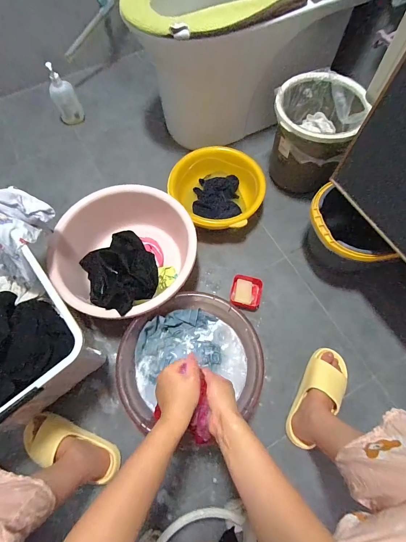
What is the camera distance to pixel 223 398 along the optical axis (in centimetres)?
44.5

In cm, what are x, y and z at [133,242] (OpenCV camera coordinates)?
(-20.7, -8.6, 84.0)

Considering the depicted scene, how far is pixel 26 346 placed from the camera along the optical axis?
27.59 inches

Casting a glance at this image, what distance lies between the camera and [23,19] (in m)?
1.05

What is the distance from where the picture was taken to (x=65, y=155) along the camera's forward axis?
1128 mm

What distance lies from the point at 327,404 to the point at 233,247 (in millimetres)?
497

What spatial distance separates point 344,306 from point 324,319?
0.07 m

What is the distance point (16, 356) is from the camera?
67.7cm

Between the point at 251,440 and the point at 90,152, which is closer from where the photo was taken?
the point at 251,440

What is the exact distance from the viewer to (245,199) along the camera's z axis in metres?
0.94

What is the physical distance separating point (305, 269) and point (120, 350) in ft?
1.95

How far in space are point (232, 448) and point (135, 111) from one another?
3.882 feet

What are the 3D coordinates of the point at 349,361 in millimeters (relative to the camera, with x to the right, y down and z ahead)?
(400, 248, 765)

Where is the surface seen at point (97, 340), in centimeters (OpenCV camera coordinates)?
(-29.5, 19.5, 78.2)

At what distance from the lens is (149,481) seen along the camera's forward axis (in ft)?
1.19

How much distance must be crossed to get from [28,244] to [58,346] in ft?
0.92

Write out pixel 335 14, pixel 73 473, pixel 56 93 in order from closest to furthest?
pixel 73 473 < pixel 335 14 < pixel 56 93

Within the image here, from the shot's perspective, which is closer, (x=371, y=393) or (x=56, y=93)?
(x=371, y=393)

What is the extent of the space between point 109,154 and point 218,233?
1.883ft

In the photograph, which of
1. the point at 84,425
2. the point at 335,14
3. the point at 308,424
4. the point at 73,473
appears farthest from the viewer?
the point at 335,14

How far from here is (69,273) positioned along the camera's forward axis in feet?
2.71

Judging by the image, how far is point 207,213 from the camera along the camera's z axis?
36.73 inches

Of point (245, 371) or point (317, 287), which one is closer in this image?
point (245, 371)
